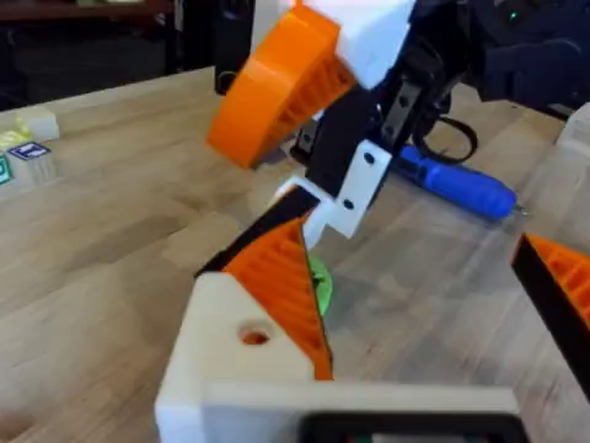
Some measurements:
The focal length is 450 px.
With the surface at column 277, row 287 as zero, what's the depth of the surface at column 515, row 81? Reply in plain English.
Approximately 15.8 cm.
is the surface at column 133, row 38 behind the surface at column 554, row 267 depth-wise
Yes.
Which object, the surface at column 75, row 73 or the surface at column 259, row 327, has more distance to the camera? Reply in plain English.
The surface at column 75, row 73 sits farther back.
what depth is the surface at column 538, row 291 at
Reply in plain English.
Its depth is about 15.0 cm.
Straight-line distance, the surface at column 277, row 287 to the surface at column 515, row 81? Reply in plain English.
Just about 23.7 cm.
